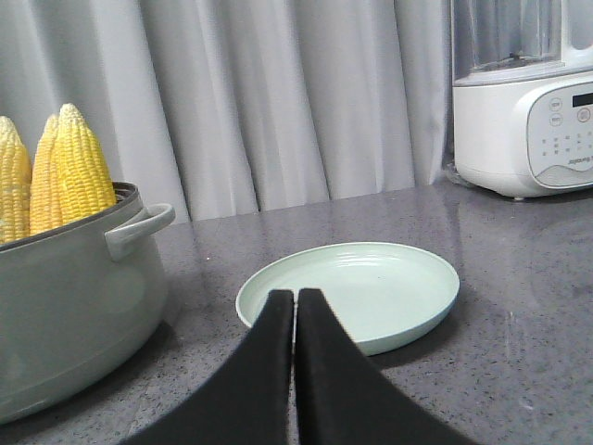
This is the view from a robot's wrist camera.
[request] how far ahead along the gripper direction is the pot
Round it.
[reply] Approx. 19 cm.
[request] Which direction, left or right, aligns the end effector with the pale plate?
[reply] Right, judging by the image.
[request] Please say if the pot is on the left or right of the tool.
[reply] Left!
